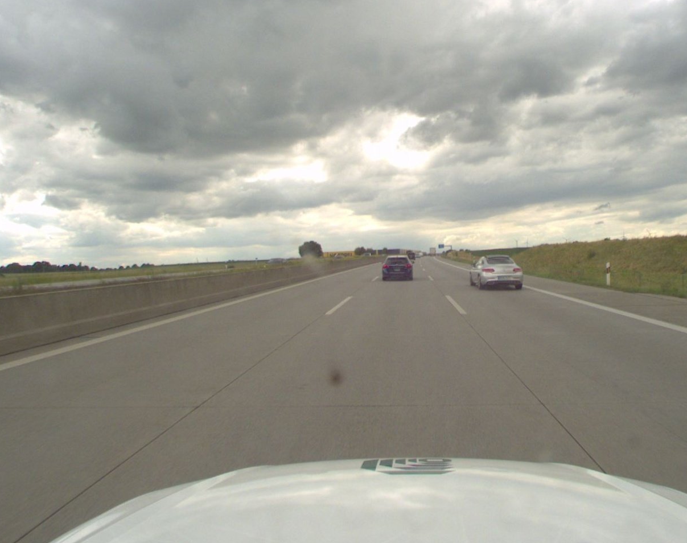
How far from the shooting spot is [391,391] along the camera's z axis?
6225mm

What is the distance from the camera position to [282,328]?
12.0m

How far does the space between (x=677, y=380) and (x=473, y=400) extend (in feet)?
8.48

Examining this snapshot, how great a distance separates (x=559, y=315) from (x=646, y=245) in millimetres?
66365

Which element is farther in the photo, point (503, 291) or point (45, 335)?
point (503, 291)

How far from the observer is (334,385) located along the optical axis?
6512 mm

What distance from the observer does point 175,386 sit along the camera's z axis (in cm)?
685

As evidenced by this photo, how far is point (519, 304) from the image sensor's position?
1561 centimetres

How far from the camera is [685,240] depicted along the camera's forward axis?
61.5m

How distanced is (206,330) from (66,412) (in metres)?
6.09

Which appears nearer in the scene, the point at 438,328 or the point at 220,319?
the point at 438,328

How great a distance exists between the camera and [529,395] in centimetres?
576

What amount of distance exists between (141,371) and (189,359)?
851 mm

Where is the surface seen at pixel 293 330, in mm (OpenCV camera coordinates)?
(-947, 1183, 11448)

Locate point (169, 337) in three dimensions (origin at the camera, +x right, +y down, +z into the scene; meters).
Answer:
(-3.25, 1.22, 10.98)

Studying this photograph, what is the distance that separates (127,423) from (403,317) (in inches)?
335

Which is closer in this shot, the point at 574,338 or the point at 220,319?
the point at 574,338

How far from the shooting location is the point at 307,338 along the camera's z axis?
10.4 metres

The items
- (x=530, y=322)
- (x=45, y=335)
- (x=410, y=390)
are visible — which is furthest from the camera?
(x=530, y=322)

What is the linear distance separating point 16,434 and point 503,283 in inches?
697

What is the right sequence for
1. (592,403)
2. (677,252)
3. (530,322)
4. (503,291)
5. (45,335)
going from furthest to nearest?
(677,252) → (503,291) → (530,322) → (45,335) → (592,403)

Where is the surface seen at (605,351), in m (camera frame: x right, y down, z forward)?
(4.03, 1.21, 8.13)

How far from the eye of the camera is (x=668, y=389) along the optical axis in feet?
18.9
